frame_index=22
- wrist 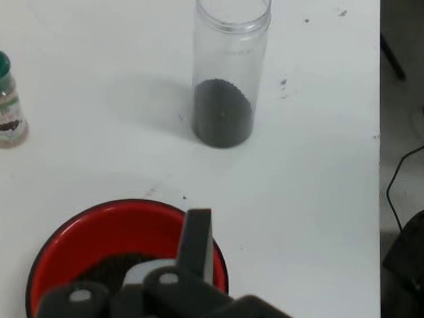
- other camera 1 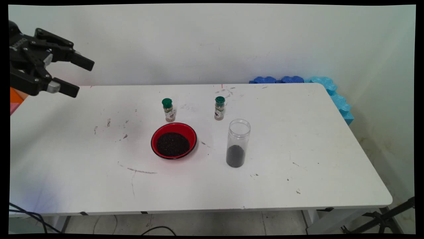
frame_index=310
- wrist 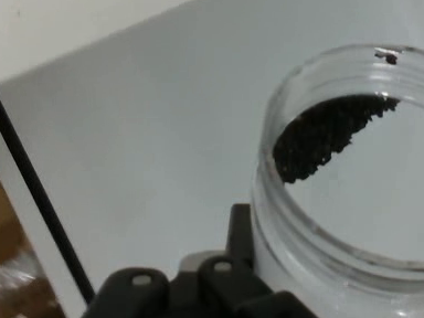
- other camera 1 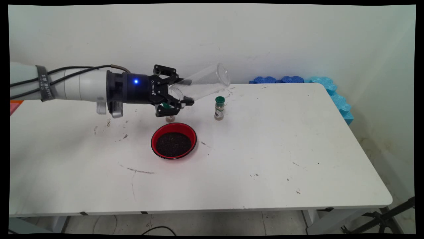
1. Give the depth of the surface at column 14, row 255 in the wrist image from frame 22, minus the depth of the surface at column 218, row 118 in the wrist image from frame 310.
-19.5 inches
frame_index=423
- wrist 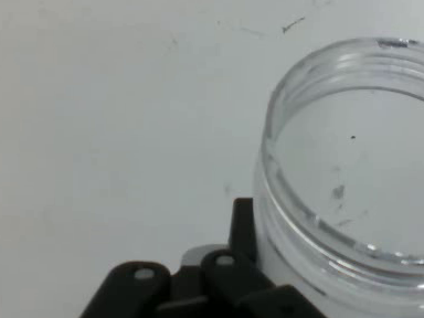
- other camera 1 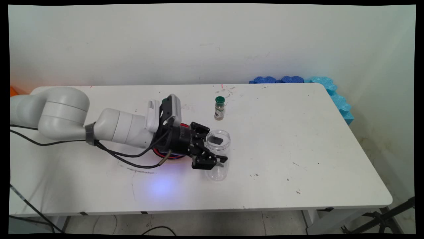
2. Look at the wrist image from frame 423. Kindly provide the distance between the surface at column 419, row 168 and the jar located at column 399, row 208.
1.3 inches
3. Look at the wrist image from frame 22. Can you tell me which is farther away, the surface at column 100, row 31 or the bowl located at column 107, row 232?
the surface at column 100, row 31
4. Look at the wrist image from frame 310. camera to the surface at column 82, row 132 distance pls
44.0 inches
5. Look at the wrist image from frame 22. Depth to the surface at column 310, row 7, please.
30.8 inches
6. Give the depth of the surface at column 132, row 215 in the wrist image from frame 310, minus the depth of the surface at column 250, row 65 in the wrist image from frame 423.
27.0 inches
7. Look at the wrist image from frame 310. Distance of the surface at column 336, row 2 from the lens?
43.6 inches
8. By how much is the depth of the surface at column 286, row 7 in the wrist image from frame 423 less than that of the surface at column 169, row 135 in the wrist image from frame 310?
25.2 inches
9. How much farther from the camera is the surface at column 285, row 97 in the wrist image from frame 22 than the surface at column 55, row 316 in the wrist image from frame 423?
15.3 inches
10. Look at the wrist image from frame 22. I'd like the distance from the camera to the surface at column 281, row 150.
26.6 inches
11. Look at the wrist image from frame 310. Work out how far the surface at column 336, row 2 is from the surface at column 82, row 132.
18.7 inches
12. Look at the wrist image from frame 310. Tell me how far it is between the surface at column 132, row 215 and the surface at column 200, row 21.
13.4 inches
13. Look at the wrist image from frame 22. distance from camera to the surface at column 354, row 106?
27.9 inches
